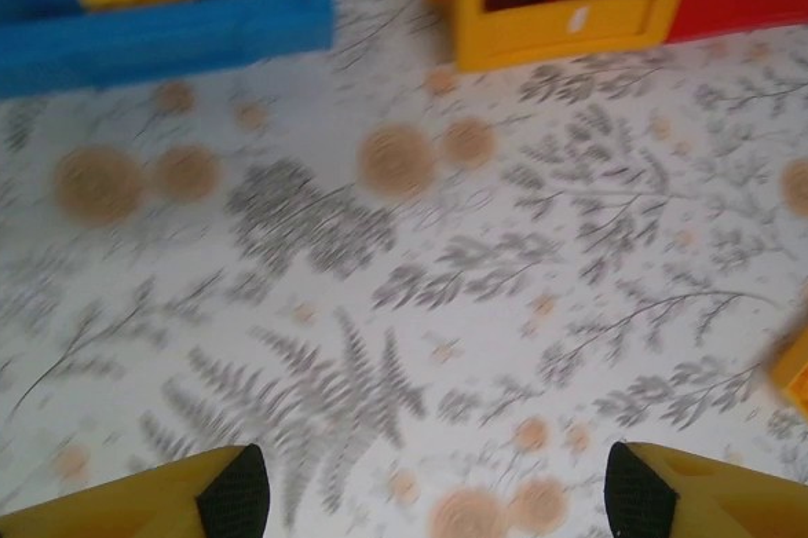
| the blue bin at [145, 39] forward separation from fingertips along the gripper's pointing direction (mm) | 166 |
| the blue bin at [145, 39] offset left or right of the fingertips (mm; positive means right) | -116 |
